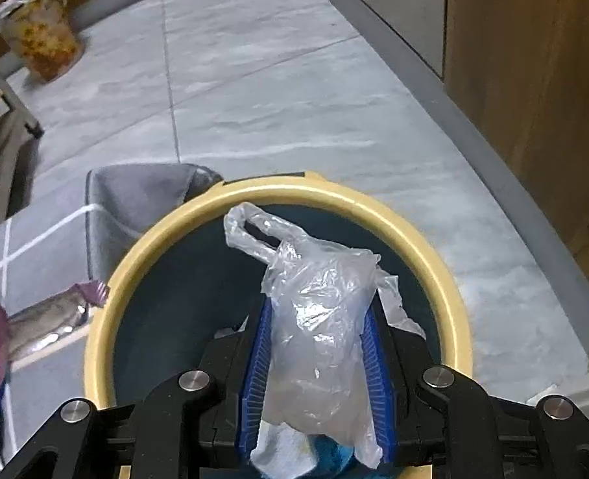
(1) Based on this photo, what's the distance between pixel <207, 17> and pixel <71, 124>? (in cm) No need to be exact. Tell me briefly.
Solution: 48 cm or so.
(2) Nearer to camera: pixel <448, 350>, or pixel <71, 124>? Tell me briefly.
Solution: Pixel <448, 350> is closest.
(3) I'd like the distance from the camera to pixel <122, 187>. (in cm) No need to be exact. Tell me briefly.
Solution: 42 cm.
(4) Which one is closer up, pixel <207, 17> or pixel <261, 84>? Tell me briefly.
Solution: Pixel <261, 84> is closer to the camera.
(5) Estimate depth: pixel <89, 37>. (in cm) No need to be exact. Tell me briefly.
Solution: The depth is 114 cm.
